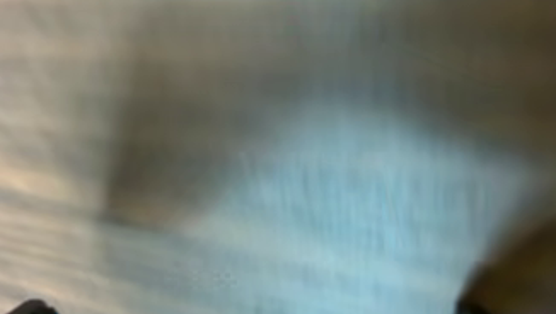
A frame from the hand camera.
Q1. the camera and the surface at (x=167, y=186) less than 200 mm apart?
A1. yep

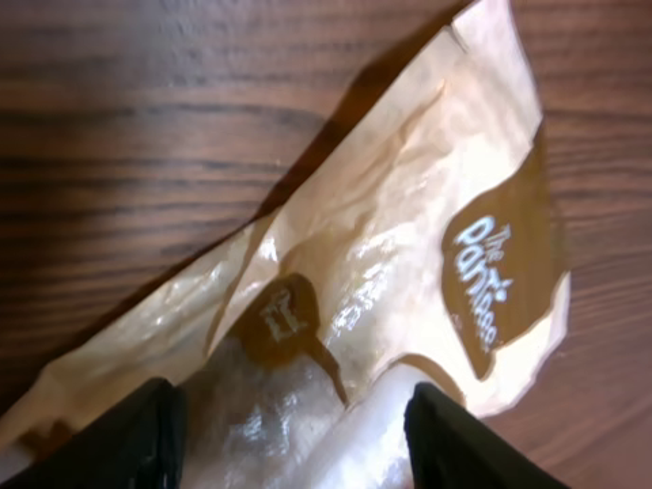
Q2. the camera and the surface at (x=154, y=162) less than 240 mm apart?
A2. yep

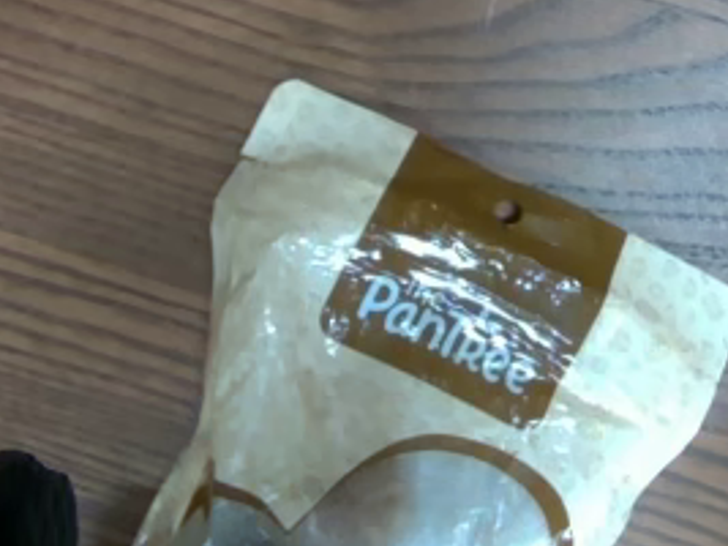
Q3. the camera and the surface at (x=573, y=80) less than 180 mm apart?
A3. nope

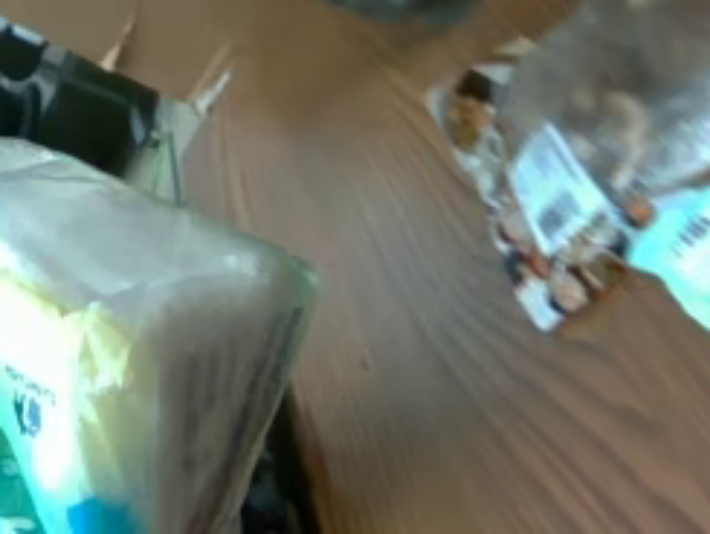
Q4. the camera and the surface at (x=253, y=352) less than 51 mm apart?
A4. nope

